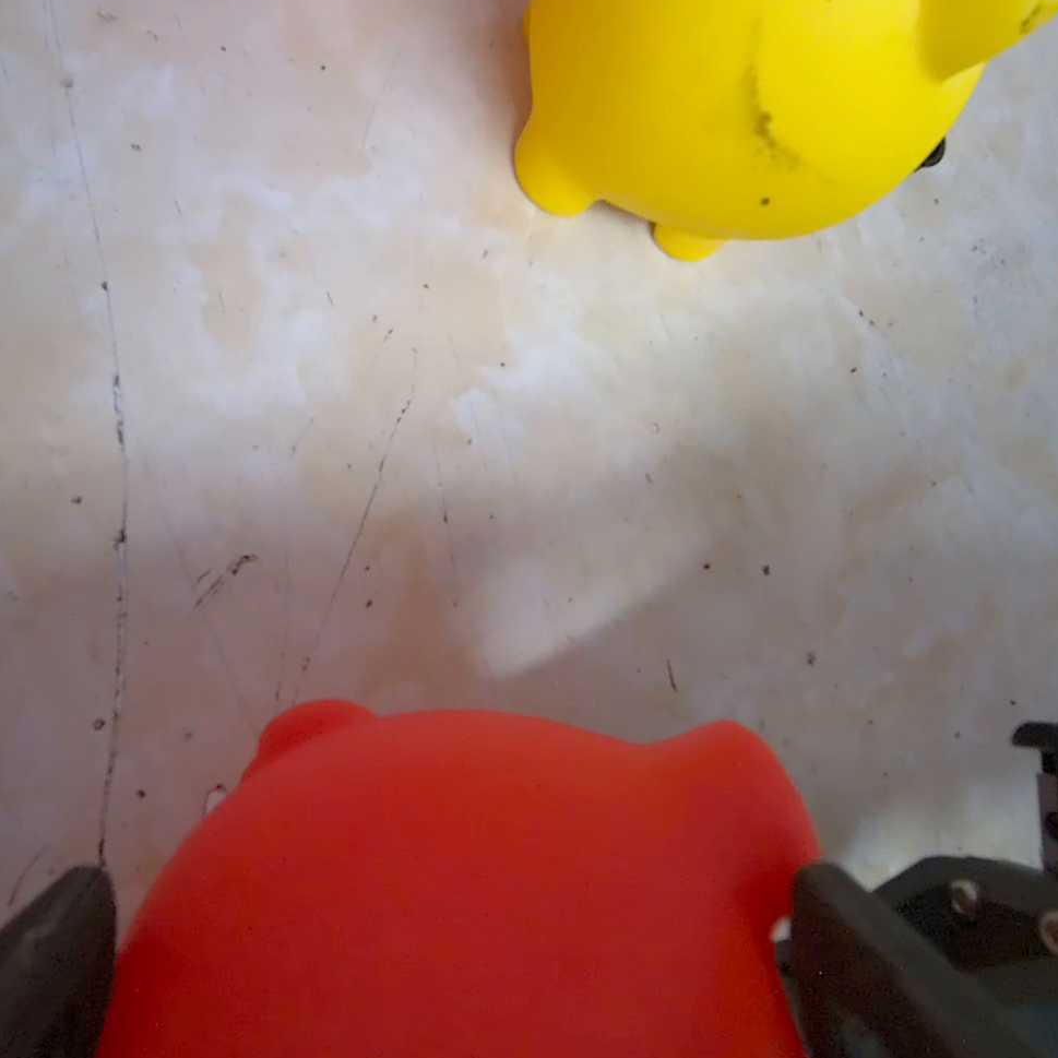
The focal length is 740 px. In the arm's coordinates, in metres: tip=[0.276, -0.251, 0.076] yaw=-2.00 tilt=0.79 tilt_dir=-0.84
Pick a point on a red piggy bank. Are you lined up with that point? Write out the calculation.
Red piggy bank: pixel (489, 887)
Spot straight below the gripper: (447, 907)
Gap right in the picture ≈ 0.000 m
Gap up in the picture ≈ 0.004 m
Picture right, in the arm's axes = (cos(yaw), sin(yaw)) = (cos(-2.00), sin(-2.00)) = (-0.416, -0.909)
Picture up, in the arm's axes = (-sin(yaw), cos(yaw)) = (0.909, -0.416)
Move = gap right × picture right + gap up × picture up = 0.000 × (-0.416, -0.909) + 0.004 × (0.909, -0.416) = (0.004, -0.002) m
New position = tip + move = (0.276, -0.251) + (0.004, -0.002) = (0.280, -0.253) m
Distance to move = √(0.004² + (-0.002)²) = 0.004 m
Lined up (within 0.02 m)? 0.004 < 0.02, so yes
